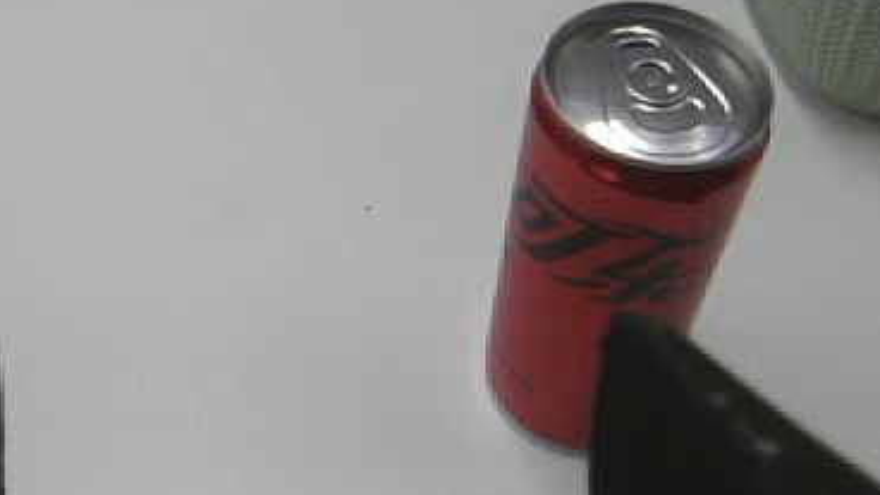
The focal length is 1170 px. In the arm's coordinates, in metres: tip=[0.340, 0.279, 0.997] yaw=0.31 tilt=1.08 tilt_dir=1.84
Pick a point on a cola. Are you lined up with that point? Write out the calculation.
Cola: at (625, 228)
Spot straight below the gripper: below the picture
Offset right in the picture ≈ 0.090 m
Offset up in the picture ≈ 0.104 m
Picture right, in the arm's axes = (cos(yaw), sin(yaw)) = (cos(0.31), sin(0.31)) = (0.952, 0.305)
Picture up, in the arm's axes = (-sin(yaw), cos(yaw)) = (-0.305, 0.952)
Move = offset right × picture right + offset up × picture up = 0.090 × (0.952, 0.305) + 0.104 × (-0.305, 0.952) = (0.054, 0.126) m
Goal = tip + move = (0.340, 0.279) + (0.054, 0.126) = (0.394, 0.405) m
Distance to move = √(0.054² + 0.126²) = 0.137 m
Lined up (within 0.02 m)? 0.137 ≥ 0.02, so no
